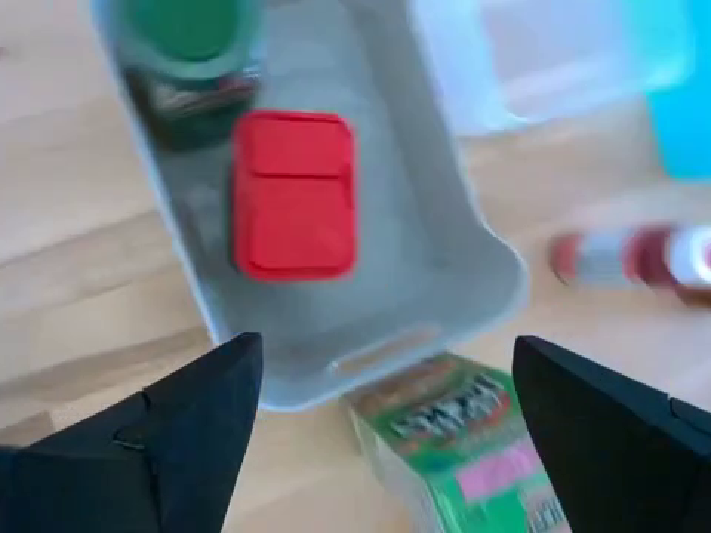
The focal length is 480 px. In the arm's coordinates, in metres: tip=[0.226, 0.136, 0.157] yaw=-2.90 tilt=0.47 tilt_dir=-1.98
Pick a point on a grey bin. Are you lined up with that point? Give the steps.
Grey bin: at (456, 252)
Going straight down, the gripper lands at: (275, 312)
Gap right in the picture ≈ 0.095 m
Gap up in the picture ≈ 0.032 m
Picture right, in the arm's axes = (cos(yaw), sin(yaw)) = (cos(-2.90), sin(-2.90)) = (-0.971, -0.239)
Picture up, in the arm's axes = (-sin(yaw), cos(yaw)) = (0.239, -0.971)
Move = gap right × picture right + gap up × picture up = 0.095 × (-0.971, -0.239) + 0.032 × (0.239, -0.971) = (-0.085, -0.054) m
New position = tip + move = (0.226, 0.136) + (-0.085, -0.054) = (0.141, 0.082) m
Distance to move = √((-0.085)² + (-0.054)²) = 0.101 m
Lined up (within 0.02 m)? 0.101 ≥ 0.02, so no
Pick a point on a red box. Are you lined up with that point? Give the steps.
Red box: at (294, 194)
Going straight down, the gripper lands at: (275, 312)
Gap right in the picture ≈ -0.006 m, ignoring height (the point only appears right of the landing spot because of the viewpoint)
Gap up in the picture ≈ 0.050 m
Picture right, in the arm's axes = (cos(yaw), sin(yaw)) = (cos(-2.90), sin(-2.90)) = (-0.971, -0.239)
Picture up, in the arm's axes = (-sin(yaw), cos(yaw)) = (0.239, -0.971)
Move = gap right × picture right + gap up × picture up = -0.006 × (-0.971, -0.239) + 0.050 × (0.239, -0.971) = (0.018, -0.047) m
New position = tip + move = (0.226, 0.136) + (0.018, -0.047) = (0.244, 0.089) m
Distance to move = √(0.018² + (-0.047)²) = 0.050 m
Lined up (within 0.02 m)? 0.050 ≥ 0.02, so no
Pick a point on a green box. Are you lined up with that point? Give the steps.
Green box: at (464, 434)
Going straight down, the gripper lands at: (275, 312)
Gap right in the picture ≈ 0.058 m
Gap up in the picture ≈ -0.043 m
Picture right, in the arm's axes = (cos(yaw), sin(yaw)) = (cos(-2.90), sin(-2.90)) = (-0.971, -0.239)
Picture up, in the arm's axes = (-sin(yaw), cos(yaw)) = (0.239, -0.971)
Move = gap right × picture right + gap up × picture up = 0.058 × (-0.971, -0.239) + (-0.043) × (0.239, -0.971) = (-0.067, 0.028) m
New position = tip + move = (0.226, 0.136) + (-0.067, 0.028) = (0.159, 0.164) m
Distance to move = √((-0.067)² + 0.028²) = 0.073 m
Lined up (within 0.02 m)? 0.073 ≥ 0.02, so no
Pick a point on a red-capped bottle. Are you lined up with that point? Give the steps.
Red-capped bottle: at (642, 258)
Going straight down, the gripper lands at: (275, 312)
Gap right in the picture ≈ 0.181 m
Gap up in the picture ≈ 0.028 m
Picture right, in the arm's axes = (cos(yaw), sin(yaw)) = (cos(-2.90), sin(-2.90)) = (-0.971, -0.239)
Picture up, in the arm's axes = (-sin(yaw), cos(yaw)) = (0.239, -0.971)
Move = gap right × picture right + gap up × picture up = 0.181 × (-0.971, -0.239) + 0.028 × (0.239, -0.971) = (-0.169, -0.070) m
New position = tip + move = (0.226, 0.136) + (-0.169, -0.070) = (0.057, 0.066) m
Distance to move = √((-0.169)² + (-0.070)²) = 0.183 m
Lined up (within 0.02 m)? 0.183 ≥ 0.02, so no
